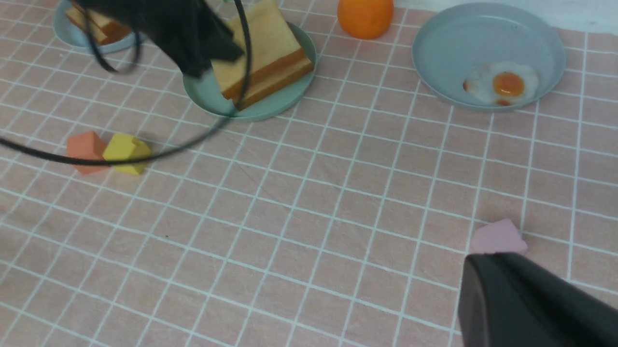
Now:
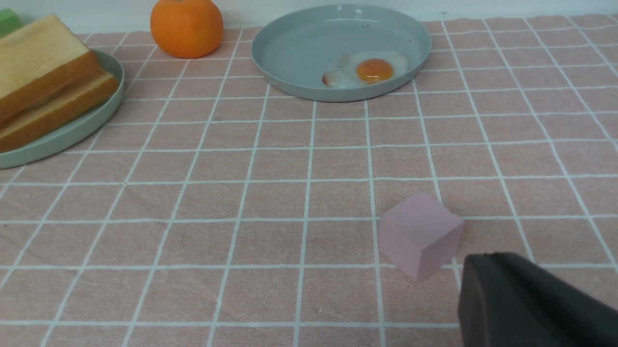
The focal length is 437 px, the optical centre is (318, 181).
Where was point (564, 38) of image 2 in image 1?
out of view
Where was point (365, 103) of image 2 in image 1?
[492, 116]
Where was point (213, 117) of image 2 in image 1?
[375, 106]
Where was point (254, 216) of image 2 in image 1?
[394, 197]
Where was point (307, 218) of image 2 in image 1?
[428, 207]
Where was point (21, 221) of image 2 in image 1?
[255, 166]
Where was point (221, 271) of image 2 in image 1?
[370, 230]
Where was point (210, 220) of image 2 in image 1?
[367, 193]
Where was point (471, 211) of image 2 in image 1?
[541, 230]
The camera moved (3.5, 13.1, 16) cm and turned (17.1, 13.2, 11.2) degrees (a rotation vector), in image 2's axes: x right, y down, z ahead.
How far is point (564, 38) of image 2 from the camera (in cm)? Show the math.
In image 1: out of view, so can't triangulate
Depth by eye ~ 47.1 cm
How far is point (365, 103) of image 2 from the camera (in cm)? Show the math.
In image 1: (492, 116)
Lens distortion: small
Corrected for the turn = (492, 116) rotated by (-17.1, -13.2, -11.2) degrees = (380, 226)
Disparity in y = 226 - 103 = 123 px
Pixels from centre = 226 - 181 = 45 px
Depth = (focal length * move down - pixels from centre * move ahead) / disparity = (437 * 13.1 - 45 * 16) / 123 = (5724.7 - 720) / 123 = 5004.7 / 123 = 40.7 cm
